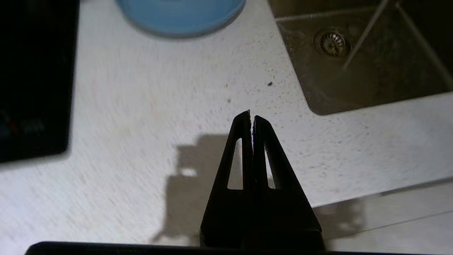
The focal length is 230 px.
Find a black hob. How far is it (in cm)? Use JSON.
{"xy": [34, 78], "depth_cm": 27.0}
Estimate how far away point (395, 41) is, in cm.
34.6
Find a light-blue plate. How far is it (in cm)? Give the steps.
Location: (180, 16)
Edge pixels: (127, 19), (234, 19)
Span in the image = 234 - 127 = 107 px
Physical span ≈ 14.6 cm
Depth = focal length · physical span / span in the image = 230 · 14.6 / 107 = 31.4 cm
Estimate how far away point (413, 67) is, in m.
0.33
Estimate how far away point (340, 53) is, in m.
0.33
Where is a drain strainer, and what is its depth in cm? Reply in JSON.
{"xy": [331, 43], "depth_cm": 33.3}
